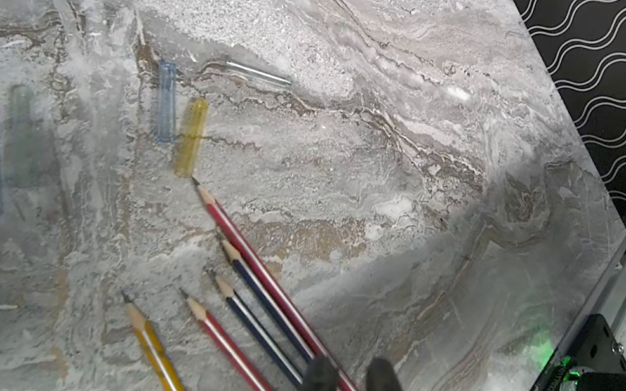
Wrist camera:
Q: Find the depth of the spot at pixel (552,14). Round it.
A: 53 centimeters
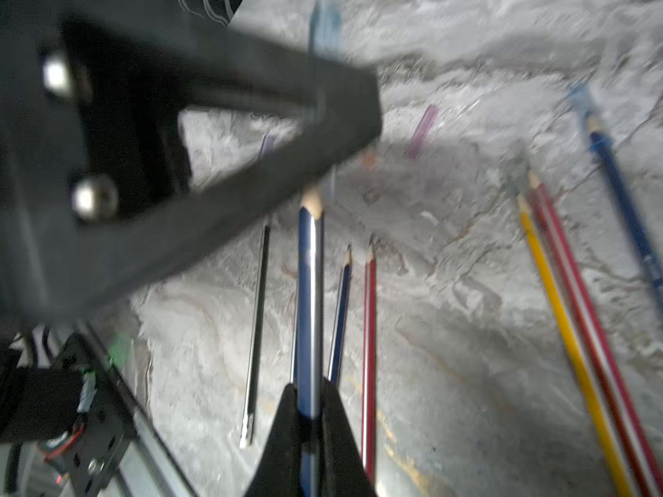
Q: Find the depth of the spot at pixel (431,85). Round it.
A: 25 centimeters
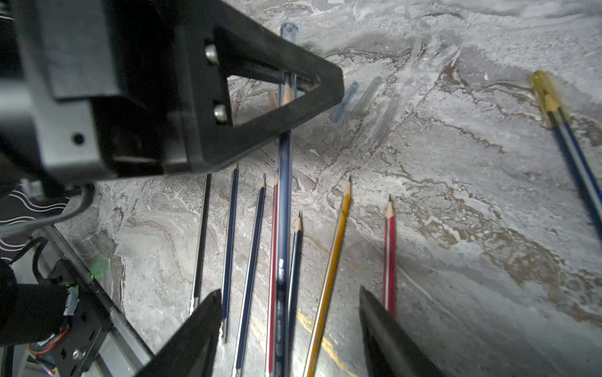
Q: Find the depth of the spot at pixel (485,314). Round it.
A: 13 centimeters
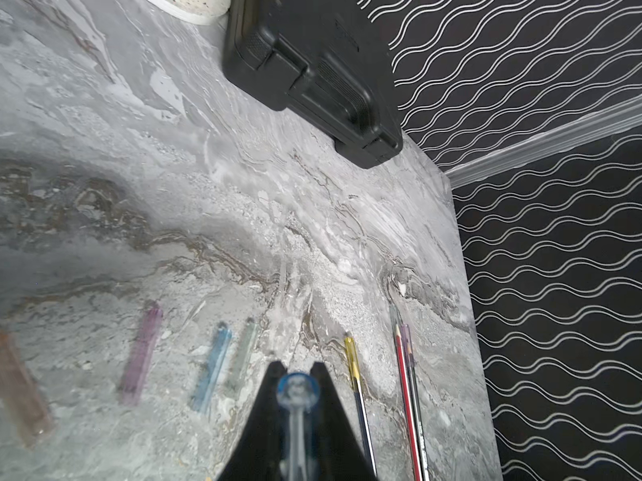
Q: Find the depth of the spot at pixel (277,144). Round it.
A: 27 centimeters
